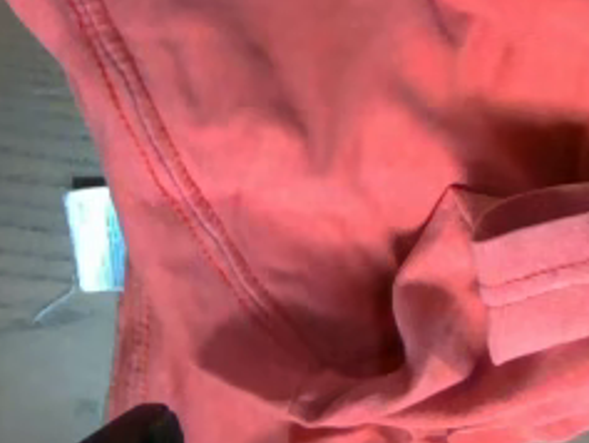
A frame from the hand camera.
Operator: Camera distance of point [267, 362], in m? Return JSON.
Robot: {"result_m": 0.226}
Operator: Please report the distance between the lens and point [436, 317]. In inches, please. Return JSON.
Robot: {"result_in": 8.3}
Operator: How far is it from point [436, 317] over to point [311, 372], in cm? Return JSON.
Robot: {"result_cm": 3.7}
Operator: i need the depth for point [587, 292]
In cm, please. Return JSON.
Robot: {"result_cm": 20.0}
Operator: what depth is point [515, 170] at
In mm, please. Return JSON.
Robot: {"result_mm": 223}
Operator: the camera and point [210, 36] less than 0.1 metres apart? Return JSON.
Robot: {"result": false}
